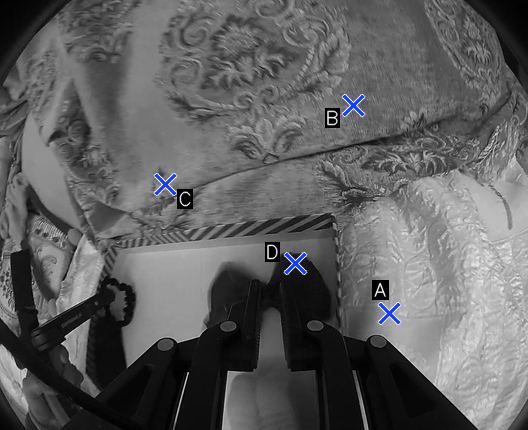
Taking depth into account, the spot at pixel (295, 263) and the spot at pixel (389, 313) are 83 mm apart.
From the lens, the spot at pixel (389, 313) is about 117 mm away.
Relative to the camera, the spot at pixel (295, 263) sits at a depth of 158 mm.
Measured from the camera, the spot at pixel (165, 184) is 257 mm away.
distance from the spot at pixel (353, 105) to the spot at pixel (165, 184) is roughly 254 mm
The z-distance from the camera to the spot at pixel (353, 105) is 154 mm.
